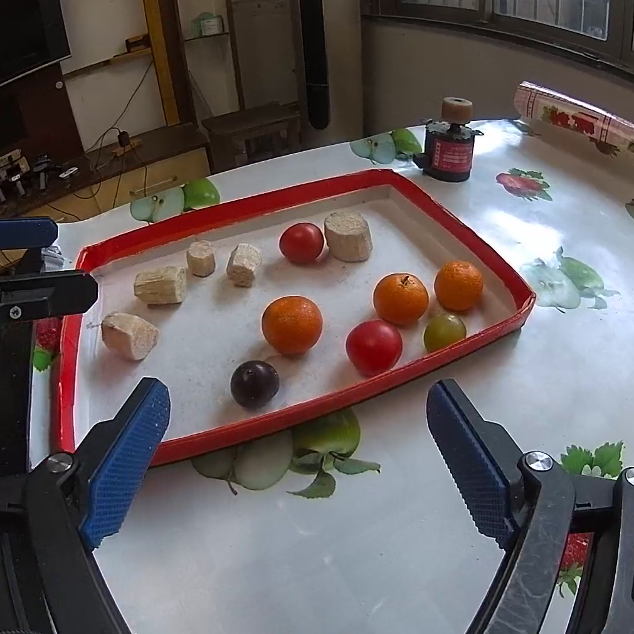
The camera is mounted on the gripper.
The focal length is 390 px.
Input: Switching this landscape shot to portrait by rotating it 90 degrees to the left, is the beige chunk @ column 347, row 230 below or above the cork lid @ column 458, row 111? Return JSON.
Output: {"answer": "below"}
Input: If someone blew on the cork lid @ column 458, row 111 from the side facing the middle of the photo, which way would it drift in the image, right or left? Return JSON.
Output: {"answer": "right"}
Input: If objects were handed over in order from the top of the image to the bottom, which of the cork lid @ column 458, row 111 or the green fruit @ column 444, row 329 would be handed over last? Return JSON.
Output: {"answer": "the green fruit"}
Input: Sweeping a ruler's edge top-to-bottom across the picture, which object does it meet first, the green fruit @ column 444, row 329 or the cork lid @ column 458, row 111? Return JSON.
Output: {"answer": "the cork lid"}
